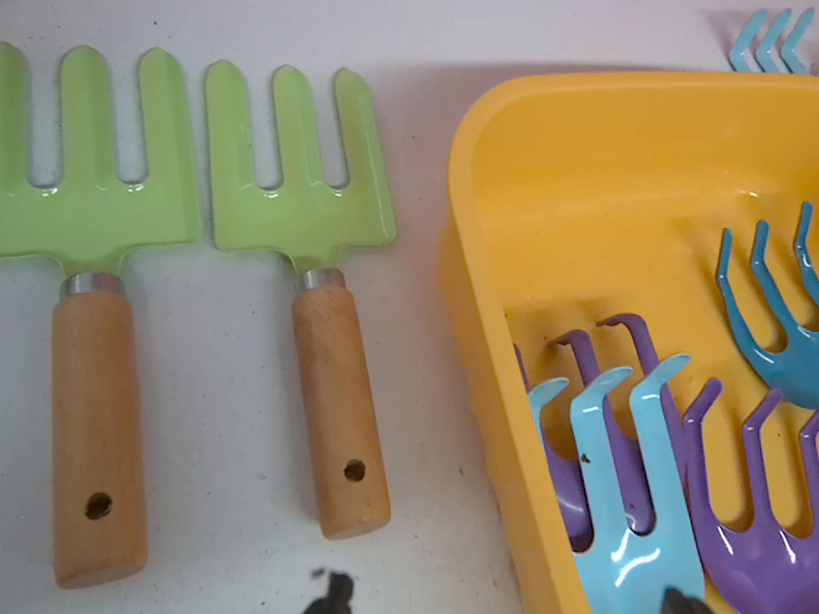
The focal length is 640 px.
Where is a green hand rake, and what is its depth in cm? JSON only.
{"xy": [83, 220], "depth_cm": 22.3}
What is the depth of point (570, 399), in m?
0.26
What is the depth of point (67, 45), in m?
0.25
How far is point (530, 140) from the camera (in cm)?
26.2
